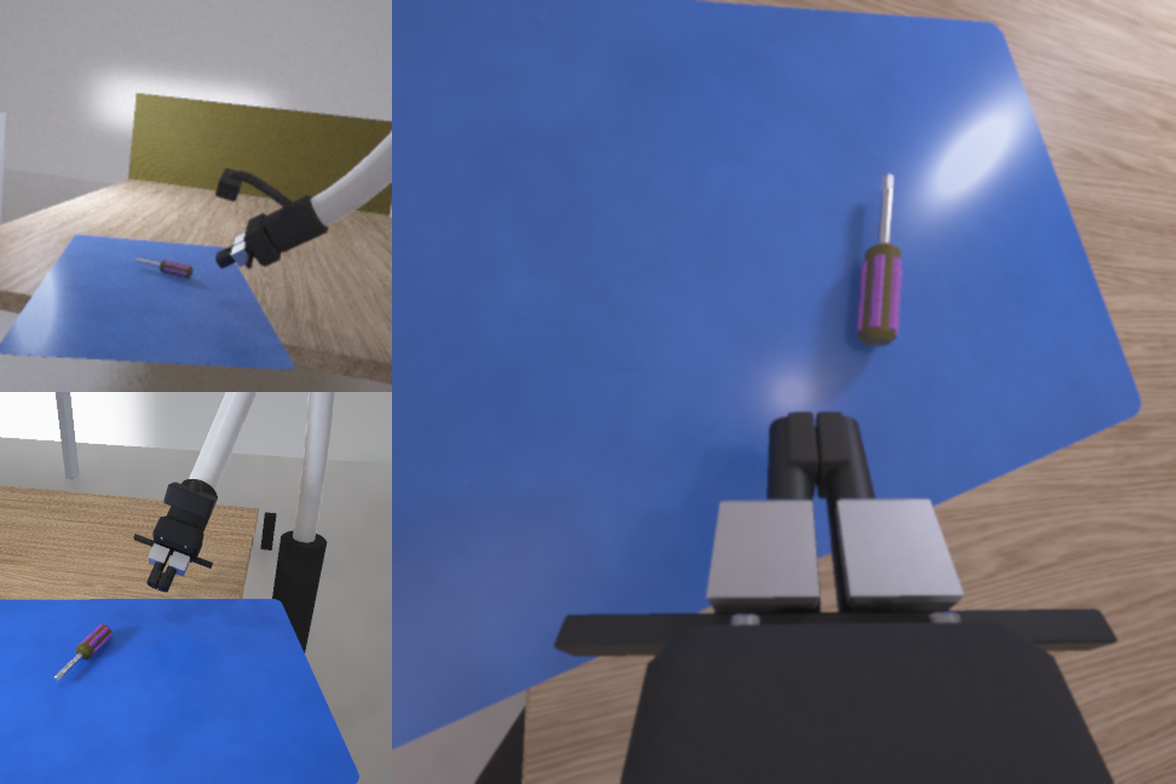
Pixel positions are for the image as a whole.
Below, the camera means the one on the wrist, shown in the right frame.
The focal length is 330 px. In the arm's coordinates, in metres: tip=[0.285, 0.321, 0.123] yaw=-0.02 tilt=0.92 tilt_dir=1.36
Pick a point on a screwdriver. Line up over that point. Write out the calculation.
Screwdriver: at (881, 280)
Spot straight below the gripper: (776, 434)
Offset right in the image ≈ 0.052 m
Offset up in the image ≈ 0.080 m
Image right, in the arm's axes = (cos(yaw), sin(yaw)) = (cos(-0.02), sin(-0.02)) = (1.000, -0.020)
Image up, in the arm's axes = (-sin(yaw), cos(yaw)) = (0.020, 1.000)
Move = offset right · image right + offset up · image up = 0.052 · (1.000, -0.020) + 0.080 · (0.020, 1.000) = (0.054, 0.079) m
Goal = tip + move = (0.285, 0.321) + (0.054, 0.079) = (0.339, 0.400) m
Length of the move = √(0.054² + 0.079²) = 0.096 m
Already lined up (within 0.02 m)? 0.096 ≥ 0.02, so no
